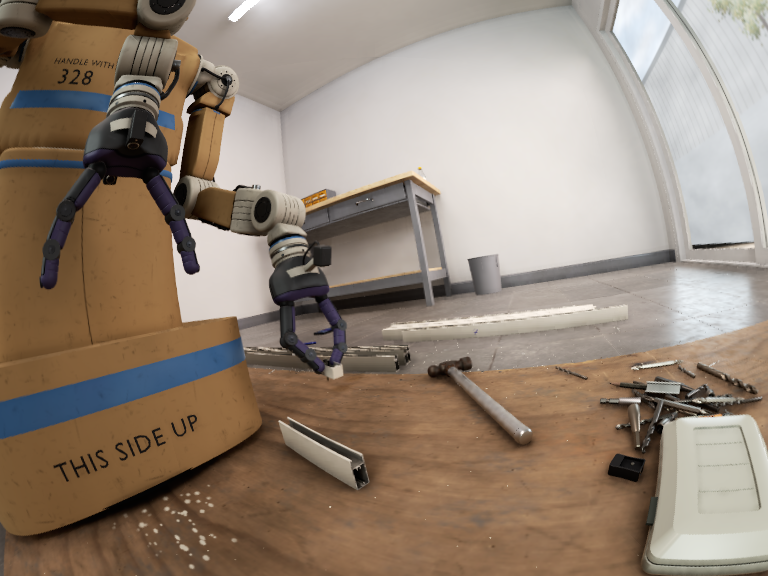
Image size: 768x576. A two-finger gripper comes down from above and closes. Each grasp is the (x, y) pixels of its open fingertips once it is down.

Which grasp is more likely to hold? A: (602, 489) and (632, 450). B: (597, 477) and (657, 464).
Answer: A

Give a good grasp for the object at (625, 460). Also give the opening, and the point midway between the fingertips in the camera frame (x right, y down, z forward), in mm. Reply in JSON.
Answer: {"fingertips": [[615, 494], [632, 450]], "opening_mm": 68, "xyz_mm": [218, 165, 165]}

